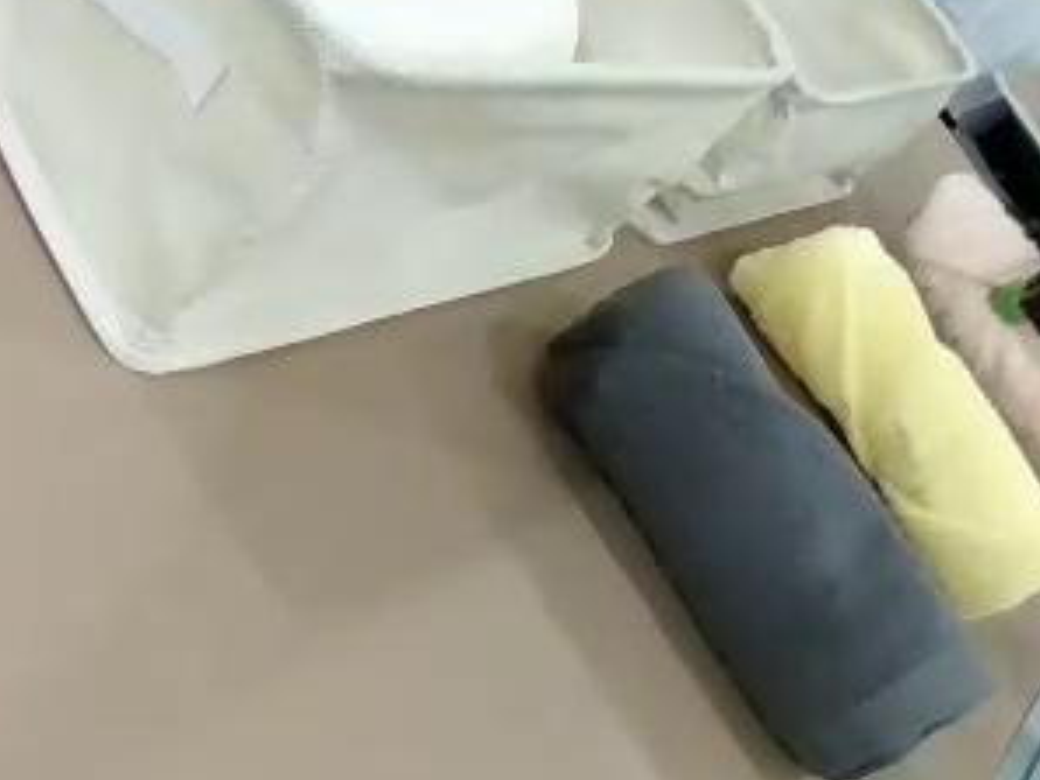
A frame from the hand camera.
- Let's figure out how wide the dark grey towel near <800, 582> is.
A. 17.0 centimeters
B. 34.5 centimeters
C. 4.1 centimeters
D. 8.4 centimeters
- D. 8.4 centimeters
